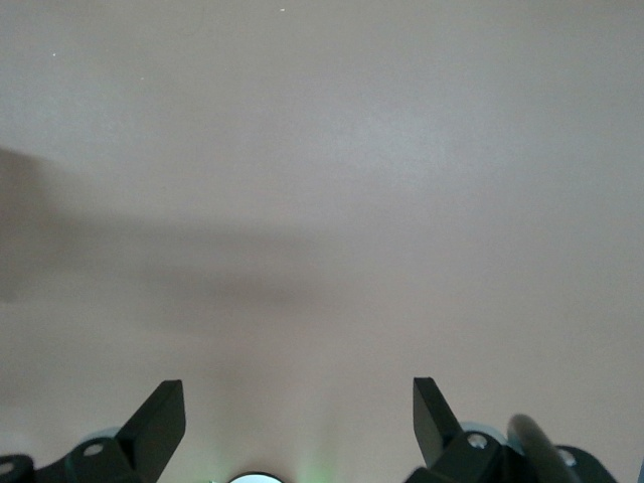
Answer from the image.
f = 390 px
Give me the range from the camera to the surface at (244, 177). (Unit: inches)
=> 24.5
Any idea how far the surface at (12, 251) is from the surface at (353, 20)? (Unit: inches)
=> 26.4
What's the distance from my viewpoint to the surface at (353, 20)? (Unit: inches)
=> 22.9
